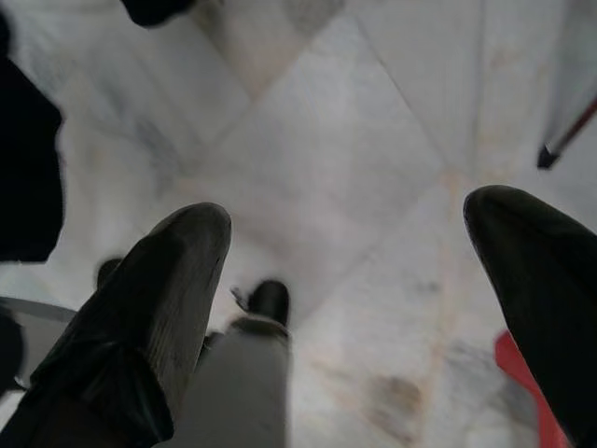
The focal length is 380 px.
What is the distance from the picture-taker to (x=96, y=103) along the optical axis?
65.1 cm

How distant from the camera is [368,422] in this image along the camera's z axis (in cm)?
64.5

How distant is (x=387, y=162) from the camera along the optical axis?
63.7 cm

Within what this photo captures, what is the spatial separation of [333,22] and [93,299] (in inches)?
26.68

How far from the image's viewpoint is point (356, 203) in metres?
0.638

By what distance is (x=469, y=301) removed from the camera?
636mm

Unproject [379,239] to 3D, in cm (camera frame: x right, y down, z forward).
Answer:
(13.3, 3.5, 63.8)

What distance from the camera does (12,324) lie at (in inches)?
14.16

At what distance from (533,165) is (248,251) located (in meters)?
0.499

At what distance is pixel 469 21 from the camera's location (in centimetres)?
63.4

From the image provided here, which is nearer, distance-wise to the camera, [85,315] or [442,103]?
[85,315]

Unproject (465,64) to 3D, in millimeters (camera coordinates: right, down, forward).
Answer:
(277, -259, 634)

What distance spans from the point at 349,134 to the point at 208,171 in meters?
0.247

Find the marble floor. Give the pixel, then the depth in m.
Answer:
(373, 140), 0.637 m

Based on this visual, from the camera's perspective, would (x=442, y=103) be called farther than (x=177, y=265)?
Yes

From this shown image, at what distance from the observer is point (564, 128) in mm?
576

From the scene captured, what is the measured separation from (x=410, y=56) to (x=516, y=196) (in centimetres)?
62.5
